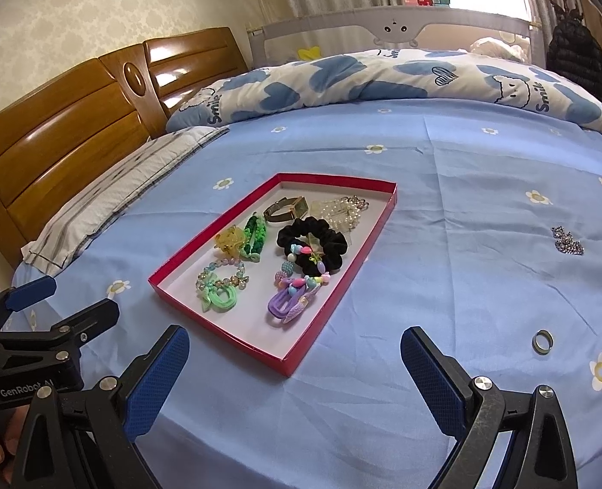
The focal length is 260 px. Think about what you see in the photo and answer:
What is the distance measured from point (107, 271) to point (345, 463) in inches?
17.53

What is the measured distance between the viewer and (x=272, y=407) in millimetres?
172

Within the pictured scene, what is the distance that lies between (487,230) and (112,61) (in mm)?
1407

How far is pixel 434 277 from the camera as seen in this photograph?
242 millimetres

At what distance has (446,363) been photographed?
0.078 m

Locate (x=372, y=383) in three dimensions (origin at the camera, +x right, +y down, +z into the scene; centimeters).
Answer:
(5.4, 10.4, 17.4)

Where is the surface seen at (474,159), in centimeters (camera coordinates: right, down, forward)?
(32.9, -16.4, 40.5)

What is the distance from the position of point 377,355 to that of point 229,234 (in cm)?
22.0

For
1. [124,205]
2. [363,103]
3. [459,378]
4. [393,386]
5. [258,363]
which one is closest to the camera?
[459,378]

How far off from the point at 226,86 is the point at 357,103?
0.562 m

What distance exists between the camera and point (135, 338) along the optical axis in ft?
0.792

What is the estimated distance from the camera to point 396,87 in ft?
2.392

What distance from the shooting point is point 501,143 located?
1.455 feet

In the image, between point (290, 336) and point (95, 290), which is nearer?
point (290, 336)

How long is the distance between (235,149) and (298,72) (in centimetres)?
44.0

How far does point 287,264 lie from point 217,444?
190 mm

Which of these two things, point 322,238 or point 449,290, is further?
point 322,238

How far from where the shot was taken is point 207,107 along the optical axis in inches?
35.83

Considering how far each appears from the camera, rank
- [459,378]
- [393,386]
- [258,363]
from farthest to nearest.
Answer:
1. [258,363]
2. [393,386]
3. [459,378]

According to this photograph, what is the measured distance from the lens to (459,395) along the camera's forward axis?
0.062m

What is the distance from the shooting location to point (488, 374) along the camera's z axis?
0.492 ft

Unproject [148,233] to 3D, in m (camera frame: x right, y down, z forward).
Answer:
(-0.285, -0.022, 0.437)
